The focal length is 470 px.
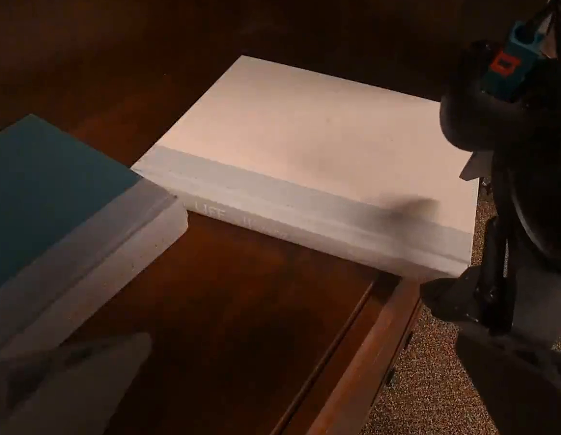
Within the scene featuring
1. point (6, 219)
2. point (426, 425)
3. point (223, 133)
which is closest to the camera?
point (6, 219)

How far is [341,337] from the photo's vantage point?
0.895 feet

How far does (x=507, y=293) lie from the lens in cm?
18.7

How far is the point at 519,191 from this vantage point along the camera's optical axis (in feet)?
0.582

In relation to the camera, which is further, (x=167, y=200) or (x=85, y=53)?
(x=85, y=53)

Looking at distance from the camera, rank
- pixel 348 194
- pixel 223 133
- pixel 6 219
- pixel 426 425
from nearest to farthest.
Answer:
1. pixel 6 219
2. pixel 348 194
3. pixel 223 133
4. pixel 426 425

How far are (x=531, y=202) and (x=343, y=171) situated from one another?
0.588 feet

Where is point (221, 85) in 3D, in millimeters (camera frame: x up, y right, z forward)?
(119, -53, 418)

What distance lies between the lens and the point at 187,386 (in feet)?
0.805

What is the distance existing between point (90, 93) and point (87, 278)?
0.202 m

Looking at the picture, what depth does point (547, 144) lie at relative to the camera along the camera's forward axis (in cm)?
16.0

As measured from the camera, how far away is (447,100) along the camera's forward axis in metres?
0.178

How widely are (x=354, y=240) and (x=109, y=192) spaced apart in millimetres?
160

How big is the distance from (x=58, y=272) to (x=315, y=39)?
0.394m

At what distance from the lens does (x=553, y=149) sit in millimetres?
158

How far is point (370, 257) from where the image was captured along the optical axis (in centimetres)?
29.8

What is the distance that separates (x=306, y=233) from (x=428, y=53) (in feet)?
0.886

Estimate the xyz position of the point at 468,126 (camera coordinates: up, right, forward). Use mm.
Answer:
(34, 71, 172)

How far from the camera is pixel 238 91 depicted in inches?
16.15

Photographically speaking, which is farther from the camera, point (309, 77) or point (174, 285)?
point (309, 77)

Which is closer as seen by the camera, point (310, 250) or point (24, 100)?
point (310, 250)

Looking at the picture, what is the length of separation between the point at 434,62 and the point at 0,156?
1.307ft

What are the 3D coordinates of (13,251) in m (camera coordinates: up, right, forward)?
(-0.020, -0.154, 0.263)
